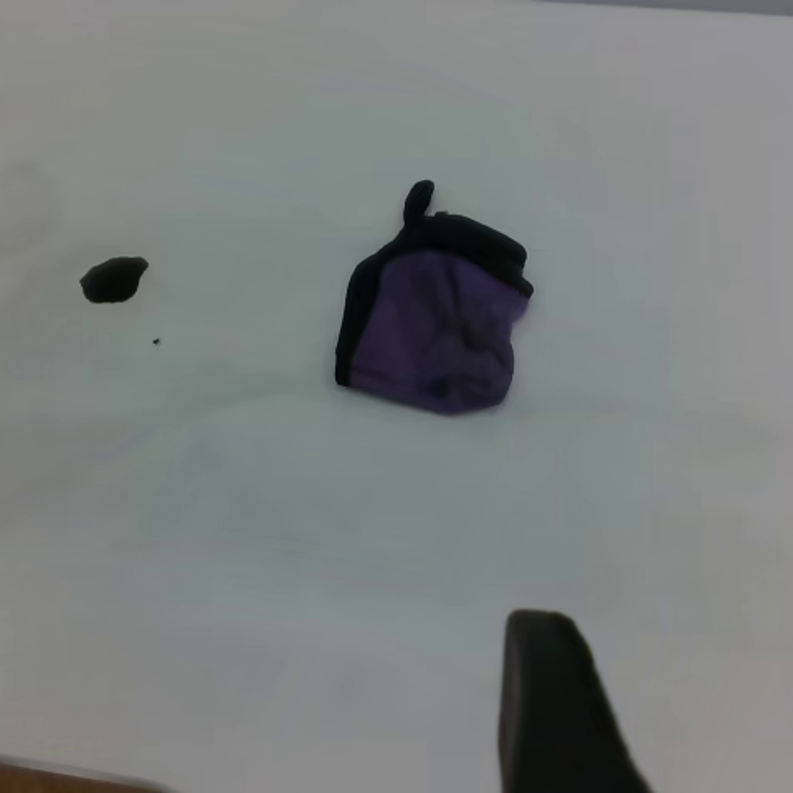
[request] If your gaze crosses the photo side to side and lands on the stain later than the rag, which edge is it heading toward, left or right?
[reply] left
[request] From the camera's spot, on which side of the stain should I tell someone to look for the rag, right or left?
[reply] right
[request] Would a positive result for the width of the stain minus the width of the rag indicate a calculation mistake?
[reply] yes
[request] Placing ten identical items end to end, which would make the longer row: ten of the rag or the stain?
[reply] the rag
